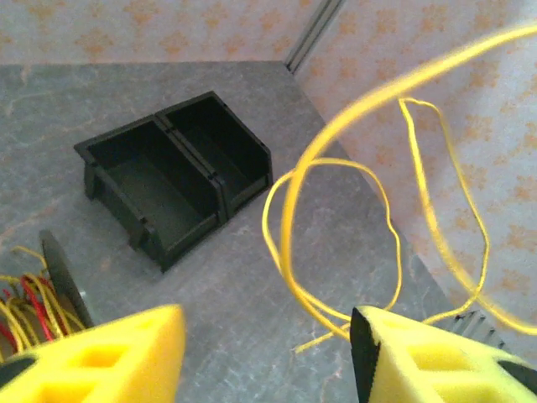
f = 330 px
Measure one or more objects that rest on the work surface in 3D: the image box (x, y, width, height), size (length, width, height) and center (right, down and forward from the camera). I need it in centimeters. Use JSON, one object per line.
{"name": "black plastic bin", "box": [75, 118, 151, 153], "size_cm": [17.3, 12.0, 7.9], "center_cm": [-15.4, -1.0, 44.4]}

